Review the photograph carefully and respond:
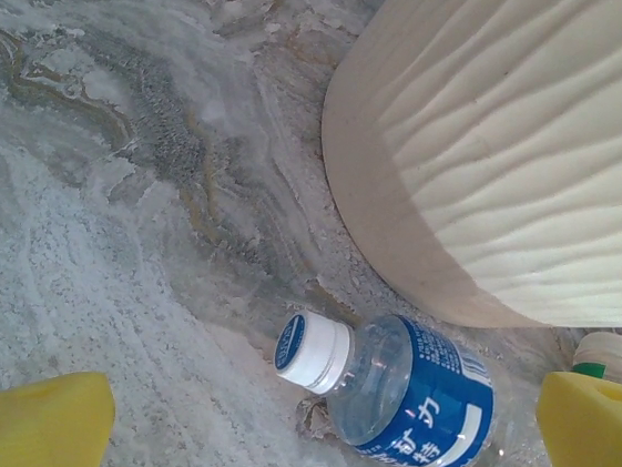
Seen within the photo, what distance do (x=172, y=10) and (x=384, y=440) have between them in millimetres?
239

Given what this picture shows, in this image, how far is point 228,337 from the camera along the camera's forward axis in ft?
0.672

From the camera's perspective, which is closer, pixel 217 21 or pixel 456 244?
pixel 456 244

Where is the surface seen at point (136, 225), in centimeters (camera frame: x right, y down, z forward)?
(-7.9, -0.4, 19.9)

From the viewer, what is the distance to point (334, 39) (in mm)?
288

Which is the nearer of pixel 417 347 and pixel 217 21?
pixel 417 347

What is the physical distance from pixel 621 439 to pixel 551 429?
0.071 ft

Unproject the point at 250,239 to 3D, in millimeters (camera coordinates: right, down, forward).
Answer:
(-31, 3, 223)

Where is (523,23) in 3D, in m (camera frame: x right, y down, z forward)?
(0.065, -0.064, 0.130)

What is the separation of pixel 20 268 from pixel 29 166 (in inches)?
1.73

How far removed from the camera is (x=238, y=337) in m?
0.207

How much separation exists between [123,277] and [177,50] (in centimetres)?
12.5

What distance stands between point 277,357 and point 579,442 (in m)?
0.129

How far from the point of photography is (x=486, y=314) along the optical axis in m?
0.220

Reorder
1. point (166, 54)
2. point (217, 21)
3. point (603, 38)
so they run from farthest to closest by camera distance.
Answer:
point (217, 21)
point (166, 54)
point (603, 38)

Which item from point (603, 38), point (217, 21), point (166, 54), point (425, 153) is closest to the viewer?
point (603, 38)

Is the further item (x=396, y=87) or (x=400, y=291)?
(x=400, y=291)

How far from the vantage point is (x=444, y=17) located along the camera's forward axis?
0.529 ft

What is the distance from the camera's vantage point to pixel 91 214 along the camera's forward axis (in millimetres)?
191

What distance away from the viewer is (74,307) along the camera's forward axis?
0.179m

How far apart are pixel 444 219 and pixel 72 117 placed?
0.563ft

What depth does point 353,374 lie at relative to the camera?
18.7 cm

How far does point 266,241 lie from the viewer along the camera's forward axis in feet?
0.745
